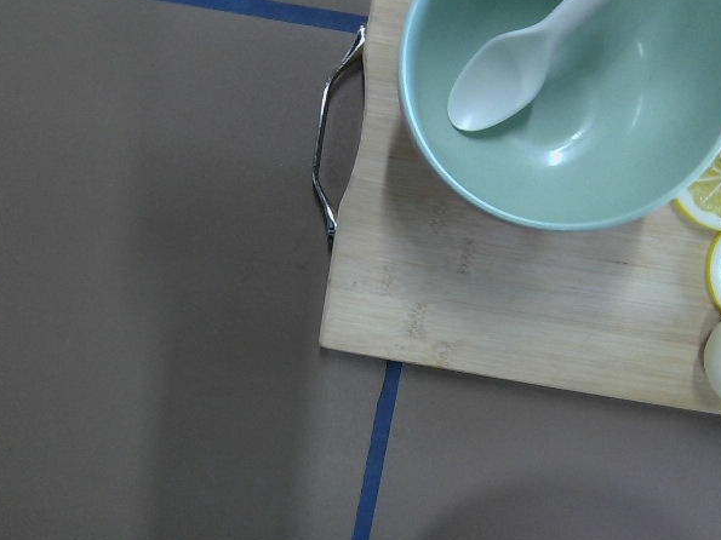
Relative to the spot at pixel 587,32, the spot at pixel 358,366 is further back by 7cm.
From the lens, the spot at pixel 314,337 is about 32cm away.
The spot at pixel 296,384 lies at a distance from the spot at pixel 407,332 of about 7cm.
The spot at pixel 353,345 appears at a camera distance of 31cm.
The distance between the lens and the spot at pixel 407,332 is 31cm.
In this image, the depth of the spot at pixel 296,384 is roughly 33cm.
The distance between the lens and the spot at pixel 482,264 is 30cm.
